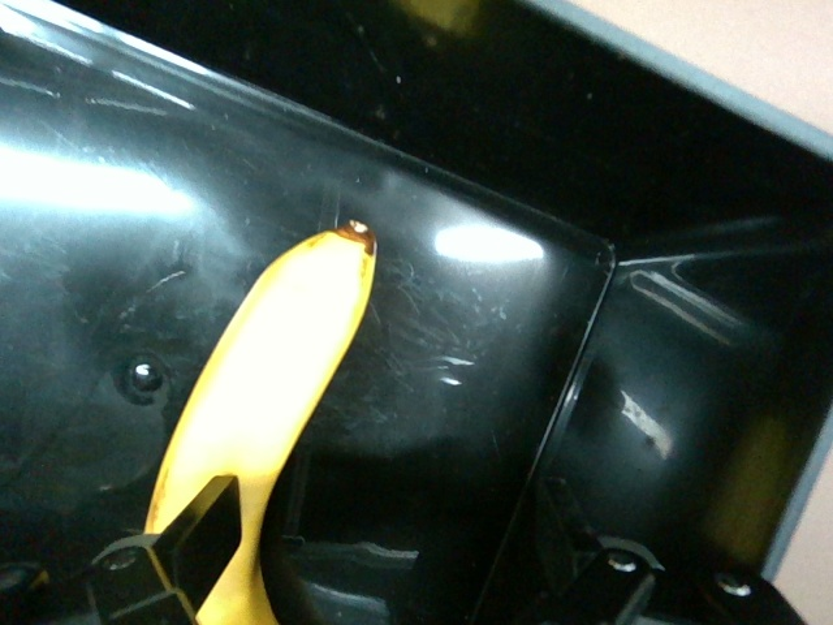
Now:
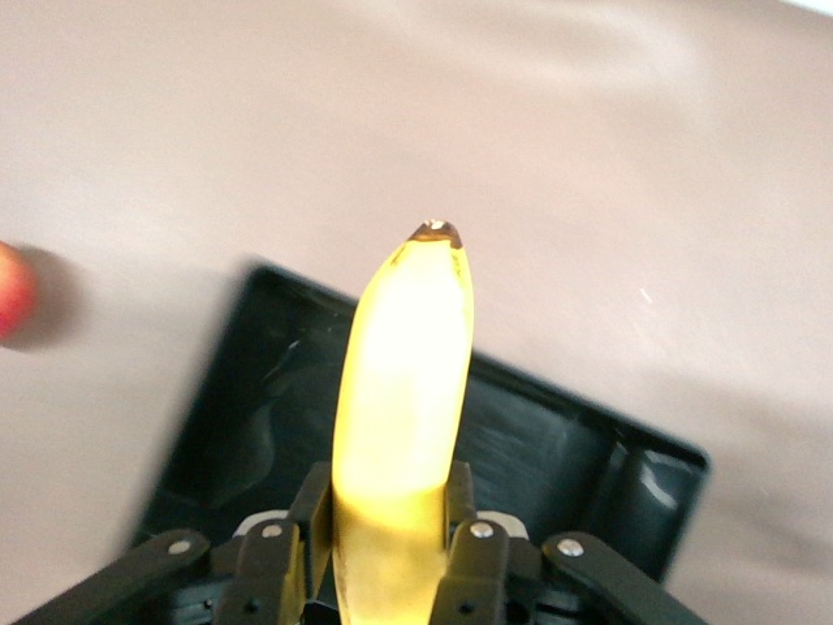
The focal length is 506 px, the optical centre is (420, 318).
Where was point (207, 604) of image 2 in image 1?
on the gripper
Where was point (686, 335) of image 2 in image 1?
[749, 22]
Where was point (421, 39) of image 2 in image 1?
out of view
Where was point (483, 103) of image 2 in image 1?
out of view
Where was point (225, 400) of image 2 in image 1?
out of view
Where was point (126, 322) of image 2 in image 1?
out of view
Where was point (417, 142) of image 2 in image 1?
out of view
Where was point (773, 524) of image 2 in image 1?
out of view
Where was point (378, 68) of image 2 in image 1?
out of view
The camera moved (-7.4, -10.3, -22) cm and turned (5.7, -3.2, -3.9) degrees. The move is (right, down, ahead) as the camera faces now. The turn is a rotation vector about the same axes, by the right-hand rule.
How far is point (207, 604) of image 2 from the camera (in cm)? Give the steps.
Same point in image 1: it moves with the camera, so can't triangulate
Estimated depth: about 10.6 cm
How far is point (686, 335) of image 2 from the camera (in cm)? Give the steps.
Same point in image 1: (749, 22)
Lens distortion: small
With the camera's turn undone = (749, 22) rotated by (-5.7, 3.2, 3.9) degrees = (791, 99)
Disparity in y = 99 - 335 = -236 px
Pixels from centre = 99 - 318 = -219 px
Depth = (focal length * move down - pixels from centre * move ahead) / disparity = (506 * (-10.3) - (-219) * (-22)) / (-236) = (-5211.8 - 4818) / (-236) = -10029.8 / (-236) = 42.5 cm
